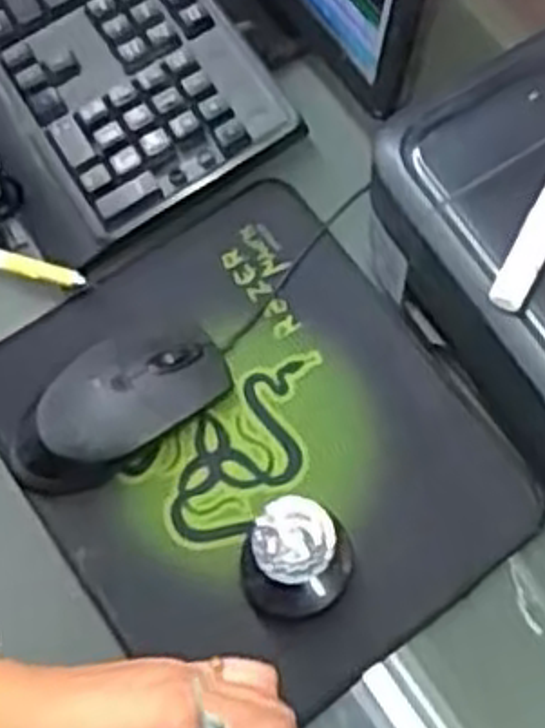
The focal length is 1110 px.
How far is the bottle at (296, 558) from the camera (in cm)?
52.2
